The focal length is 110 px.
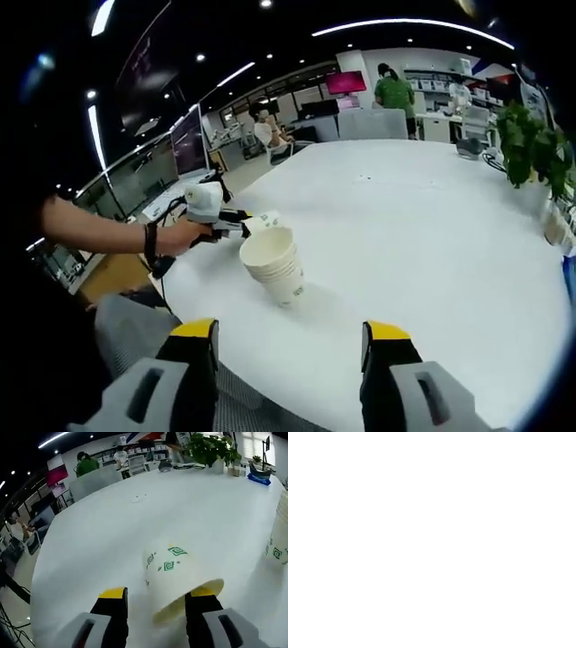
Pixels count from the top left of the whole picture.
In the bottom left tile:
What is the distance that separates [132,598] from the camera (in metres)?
0.141

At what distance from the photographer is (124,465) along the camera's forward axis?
2793mm

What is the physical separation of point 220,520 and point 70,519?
1.983ft

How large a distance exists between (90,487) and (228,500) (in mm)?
934

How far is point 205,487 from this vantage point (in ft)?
1.200

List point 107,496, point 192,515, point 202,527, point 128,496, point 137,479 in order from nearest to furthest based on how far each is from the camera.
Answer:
point 202,527, point 192,515, point 128,496, point 107,496, point 137,479

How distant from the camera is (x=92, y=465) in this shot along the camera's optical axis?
1601mm

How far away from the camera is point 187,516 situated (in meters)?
0.248

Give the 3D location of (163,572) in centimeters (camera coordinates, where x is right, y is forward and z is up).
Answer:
(1.5, 9.0, -2.7)

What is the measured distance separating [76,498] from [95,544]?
75.7 centimetres

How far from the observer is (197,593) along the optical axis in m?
0.076

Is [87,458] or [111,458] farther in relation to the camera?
[111,458]

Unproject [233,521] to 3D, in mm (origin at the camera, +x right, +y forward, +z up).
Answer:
(199, 193, 40)

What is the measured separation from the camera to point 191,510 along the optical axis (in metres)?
0.264

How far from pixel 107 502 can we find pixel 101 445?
4.871 m

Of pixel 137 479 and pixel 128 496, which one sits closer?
pixel 128 496

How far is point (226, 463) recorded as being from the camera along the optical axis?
0.505 metres

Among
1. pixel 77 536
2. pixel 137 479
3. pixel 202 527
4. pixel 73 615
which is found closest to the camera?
pixel 73 615

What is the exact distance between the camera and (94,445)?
307.2 centimetres

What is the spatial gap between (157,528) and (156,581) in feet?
0.545

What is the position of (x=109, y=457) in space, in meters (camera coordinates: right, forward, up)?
(-1.507, 3.603, 3.336)

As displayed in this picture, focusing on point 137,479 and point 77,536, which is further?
point 137,479

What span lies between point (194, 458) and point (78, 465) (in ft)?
6.326
